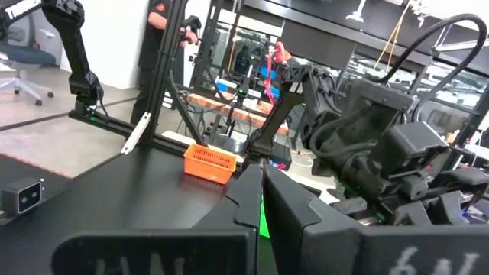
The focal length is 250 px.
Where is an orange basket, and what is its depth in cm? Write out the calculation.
Position in the image: (209, 163)
Edges: (184, 156), (234, 171)
Span in the image = sqrt((234 - 184)^2 + (171 - 156)^2) = 52 px
Real span ≈ 14.9 cm
Distance from the camera = focal length * real span / span in the image = 250 * 14.9 / 52 = 71.6 cm
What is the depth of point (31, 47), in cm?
334.3
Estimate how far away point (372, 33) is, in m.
3.992
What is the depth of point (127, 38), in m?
3.649
